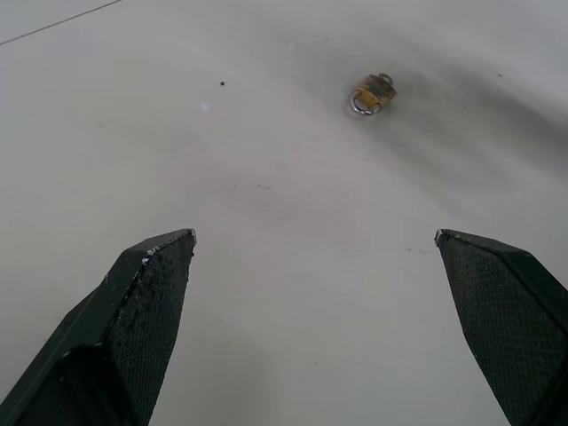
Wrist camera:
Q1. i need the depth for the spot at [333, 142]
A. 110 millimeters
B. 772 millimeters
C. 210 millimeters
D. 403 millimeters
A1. C.

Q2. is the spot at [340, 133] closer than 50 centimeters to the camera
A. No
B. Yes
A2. B.

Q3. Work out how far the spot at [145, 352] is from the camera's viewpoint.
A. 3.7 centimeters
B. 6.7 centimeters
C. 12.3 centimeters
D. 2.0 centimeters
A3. B.

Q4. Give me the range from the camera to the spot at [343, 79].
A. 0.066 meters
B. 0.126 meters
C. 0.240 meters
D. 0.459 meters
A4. C.

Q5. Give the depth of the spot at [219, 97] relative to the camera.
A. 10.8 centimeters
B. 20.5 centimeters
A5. B.

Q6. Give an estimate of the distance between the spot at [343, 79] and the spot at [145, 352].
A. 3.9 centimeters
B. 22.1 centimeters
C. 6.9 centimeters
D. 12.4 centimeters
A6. B.

